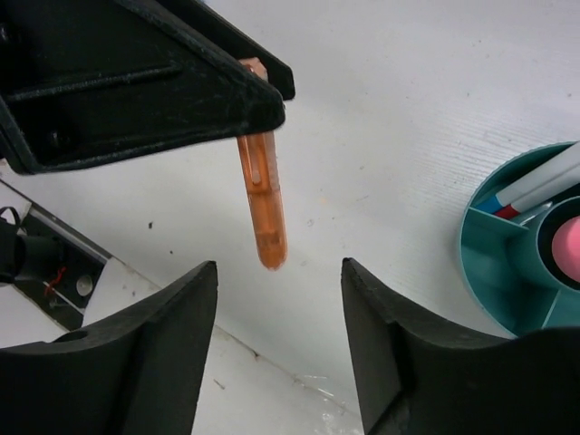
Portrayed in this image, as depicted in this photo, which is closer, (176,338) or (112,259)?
(176,338)

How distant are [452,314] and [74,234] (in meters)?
0.526

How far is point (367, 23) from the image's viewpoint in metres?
0.419

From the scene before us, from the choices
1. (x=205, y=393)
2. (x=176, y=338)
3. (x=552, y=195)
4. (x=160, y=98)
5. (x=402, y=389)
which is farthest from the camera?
(x=205, y=393)

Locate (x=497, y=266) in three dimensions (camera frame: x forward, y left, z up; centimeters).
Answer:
(31.3, -18.2, -4.1)

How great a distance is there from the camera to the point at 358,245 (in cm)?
38.5

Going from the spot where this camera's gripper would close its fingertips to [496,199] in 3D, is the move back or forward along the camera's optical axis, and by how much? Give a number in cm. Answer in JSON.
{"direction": "forward", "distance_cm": 14.1}

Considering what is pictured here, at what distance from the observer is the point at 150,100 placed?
116mm

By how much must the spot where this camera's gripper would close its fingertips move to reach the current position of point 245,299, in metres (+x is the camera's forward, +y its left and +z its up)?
(0.275, 0.050, -0.075)

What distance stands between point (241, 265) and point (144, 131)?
0.323 meters

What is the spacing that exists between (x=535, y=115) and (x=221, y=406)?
0.454 metres

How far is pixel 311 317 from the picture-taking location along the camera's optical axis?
15.44 inches

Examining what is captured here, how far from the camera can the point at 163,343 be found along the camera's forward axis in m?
0.087

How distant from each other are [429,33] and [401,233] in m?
0.224

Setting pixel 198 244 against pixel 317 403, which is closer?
pixel 317 403

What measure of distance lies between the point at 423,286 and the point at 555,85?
23.1 cm

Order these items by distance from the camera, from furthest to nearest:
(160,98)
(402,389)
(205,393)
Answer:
(205,393) > (160,98) > (402,389)

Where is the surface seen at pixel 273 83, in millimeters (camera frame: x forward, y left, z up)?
(134, 7, 51)

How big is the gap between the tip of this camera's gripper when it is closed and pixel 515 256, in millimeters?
222

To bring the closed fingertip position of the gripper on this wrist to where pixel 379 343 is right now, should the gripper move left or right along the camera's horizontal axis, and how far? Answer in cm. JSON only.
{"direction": "right", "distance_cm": 2.6}

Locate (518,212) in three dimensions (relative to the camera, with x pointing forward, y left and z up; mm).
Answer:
(287, -184, 6)

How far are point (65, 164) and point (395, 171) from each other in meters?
0.326

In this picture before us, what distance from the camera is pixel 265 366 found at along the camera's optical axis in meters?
0.401

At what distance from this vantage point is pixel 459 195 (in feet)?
1.169

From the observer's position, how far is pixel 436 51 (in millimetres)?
385

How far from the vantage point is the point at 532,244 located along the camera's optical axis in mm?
233
